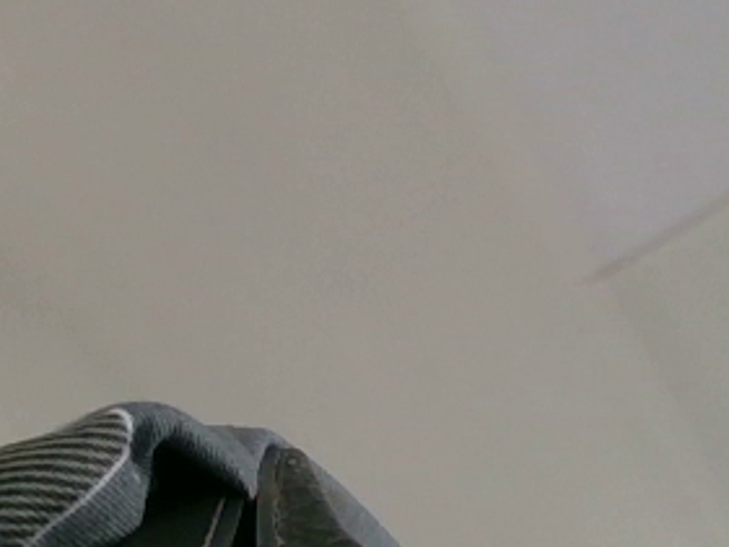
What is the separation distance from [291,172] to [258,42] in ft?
0.25

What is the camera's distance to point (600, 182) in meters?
0.62

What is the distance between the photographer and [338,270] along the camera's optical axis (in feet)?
2.05

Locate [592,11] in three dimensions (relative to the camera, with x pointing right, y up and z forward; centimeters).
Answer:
(12.5, 14.3, 58.2)

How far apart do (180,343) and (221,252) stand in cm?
6.6

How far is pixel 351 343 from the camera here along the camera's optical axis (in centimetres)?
64.4

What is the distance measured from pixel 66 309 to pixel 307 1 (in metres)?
0.23

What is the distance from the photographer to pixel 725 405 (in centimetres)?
69.9

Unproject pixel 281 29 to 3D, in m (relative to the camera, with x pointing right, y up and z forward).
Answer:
(-0.046, 0.132, 0.563)

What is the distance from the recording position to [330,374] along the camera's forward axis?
651 millimetres

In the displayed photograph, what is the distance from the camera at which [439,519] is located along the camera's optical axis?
0.70 m

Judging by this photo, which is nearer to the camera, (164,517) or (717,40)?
(164,517)

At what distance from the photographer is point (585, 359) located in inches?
26.34

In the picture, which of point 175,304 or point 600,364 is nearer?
point 175,304

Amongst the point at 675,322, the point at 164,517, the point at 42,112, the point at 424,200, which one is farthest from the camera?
the point at 675,322

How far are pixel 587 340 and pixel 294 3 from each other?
0.28 m

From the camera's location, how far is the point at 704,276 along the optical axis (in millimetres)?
657

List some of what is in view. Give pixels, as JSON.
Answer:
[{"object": "grey cloth", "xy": [40, 483]}]
